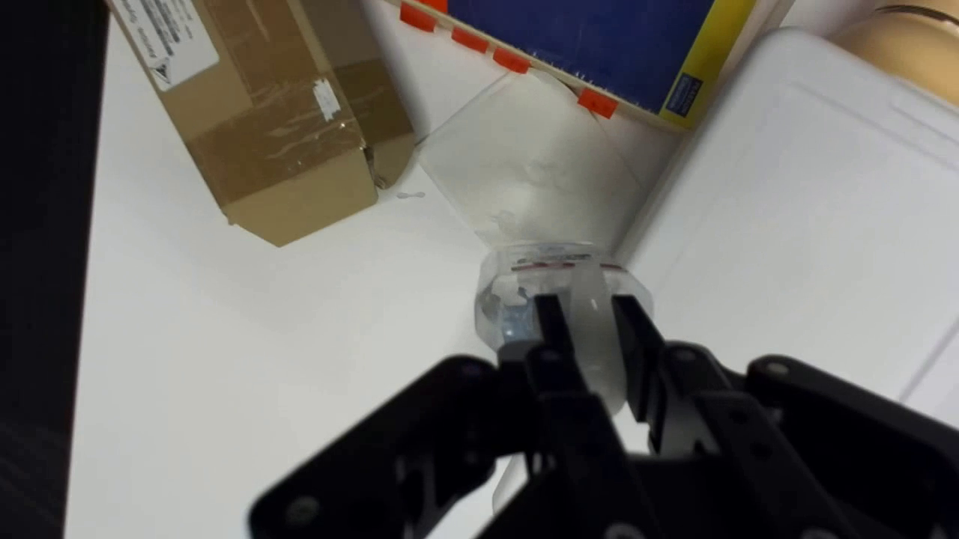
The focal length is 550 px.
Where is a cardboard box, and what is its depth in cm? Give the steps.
Location: (264, 68)
Edges: (180, 134), (371, 31)
Span in the image = √((371 - 180)² + (134 - 31)²) = 217 px
Real span ≈ 14.4 cm
Distance = focal length · real span / span in the image = 550 · 14.4 / 217 = 36.5 cm
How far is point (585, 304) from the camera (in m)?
0.167
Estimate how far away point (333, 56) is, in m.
0.346
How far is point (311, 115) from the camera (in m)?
0.354
